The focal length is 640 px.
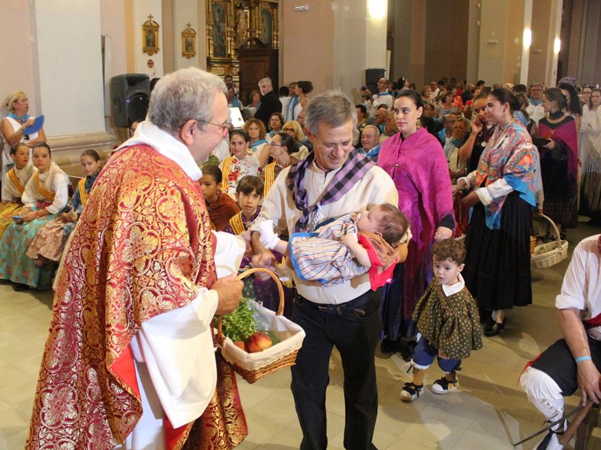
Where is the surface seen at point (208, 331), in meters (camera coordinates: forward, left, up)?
(1.95, 0.28, -0.32)

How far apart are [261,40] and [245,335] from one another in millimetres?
17172

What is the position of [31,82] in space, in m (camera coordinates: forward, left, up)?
(7.66, 3.24, 1.72)

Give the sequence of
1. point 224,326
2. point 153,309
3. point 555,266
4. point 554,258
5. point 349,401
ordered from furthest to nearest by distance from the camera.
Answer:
point 555,266
point 554,258
point 349,401
point 224,326
point 153,309

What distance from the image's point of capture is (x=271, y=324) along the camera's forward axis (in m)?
2.49

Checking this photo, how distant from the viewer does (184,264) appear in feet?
6.09

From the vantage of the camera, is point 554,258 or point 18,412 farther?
point 554,258

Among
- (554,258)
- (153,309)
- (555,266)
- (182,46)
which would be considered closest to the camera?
(153,309)

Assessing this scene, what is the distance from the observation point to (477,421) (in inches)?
141

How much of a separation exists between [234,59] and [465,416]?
656 inches

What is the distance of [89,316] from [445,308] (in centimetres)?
224

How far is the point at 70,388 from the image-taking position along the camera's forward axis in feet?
6.68

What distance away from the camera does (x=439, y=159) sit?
3.85 m

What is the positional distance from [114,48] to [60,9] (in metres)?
1.27

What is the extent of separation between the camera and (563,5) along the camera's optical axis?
2526 centimetres

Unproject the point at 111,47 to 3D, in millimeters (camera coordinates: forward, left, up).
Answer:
(8829, 2618, 2461)

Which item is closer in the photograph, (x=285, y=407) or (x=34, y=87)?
(x=285, y=407)

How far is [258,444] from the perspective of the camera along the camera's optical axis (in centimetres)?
333

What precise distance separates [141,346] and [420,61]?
20.1 metres

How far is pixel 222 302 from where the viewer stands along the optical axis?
199 centimetres

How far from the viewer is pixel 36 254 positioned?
5.74 metres

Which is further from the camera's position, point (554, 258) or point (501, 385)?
point (554, 258)

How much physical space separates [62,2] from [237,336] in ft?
21.9
